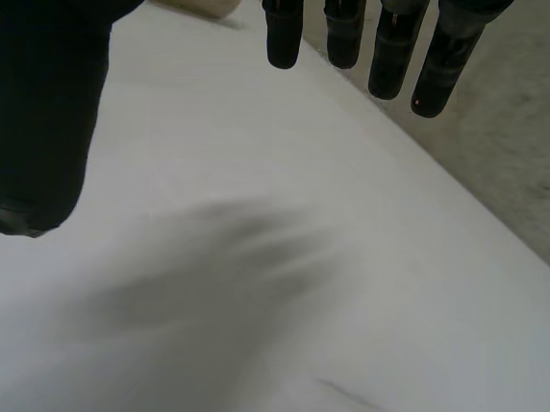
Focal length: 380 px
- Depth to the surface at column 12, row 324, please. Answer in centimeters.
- Close to 14.7 cm.
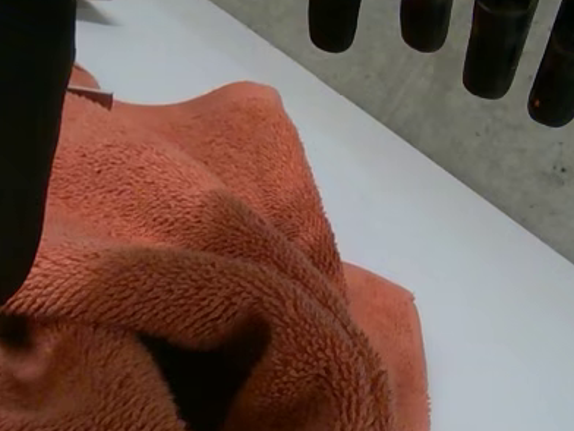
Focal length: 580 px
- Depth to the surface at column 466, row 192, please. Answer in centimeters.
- Close to 66.0 cm.
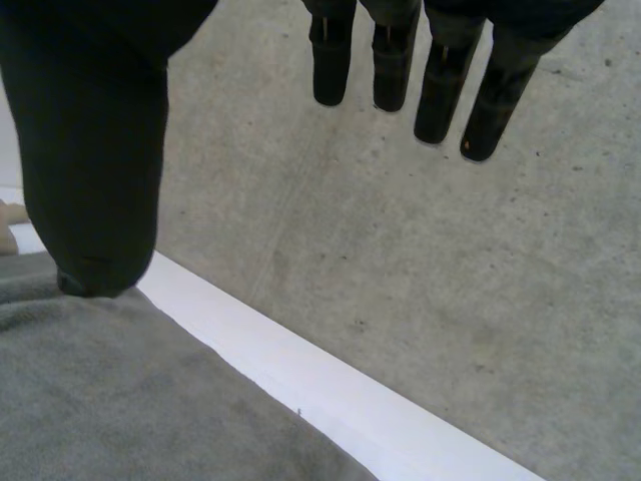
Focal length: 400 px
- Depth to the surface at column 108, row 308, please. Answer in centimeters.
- Close to 52.1 cm.
